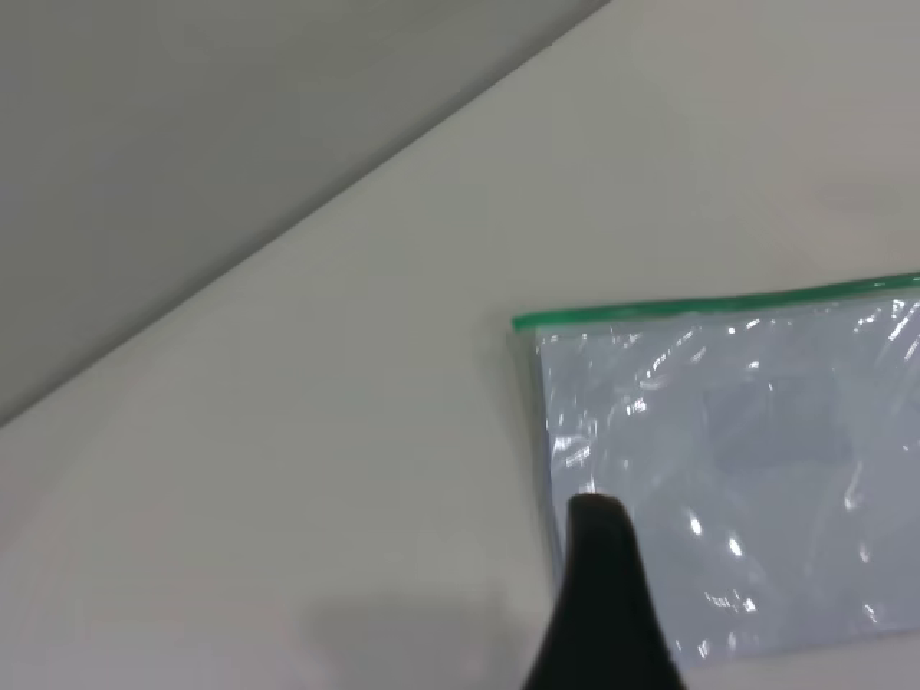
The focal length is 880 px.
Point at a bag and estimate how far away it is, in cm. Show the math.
Location: (733, 462)
Edge pixels: (713, 299), (750, 658)
Size in the image = sqrt((750 - 713)**2 + (658 - 299)**2) = 361 px
Real size ~ 23.8 cm
Distance = focal length * real size / size in the image = 880 * 23.8 / 361 = 58.0 cm
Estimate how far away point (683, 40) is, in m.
0.682
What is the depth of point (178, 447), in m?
0.582
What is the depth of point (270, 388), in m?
0.595
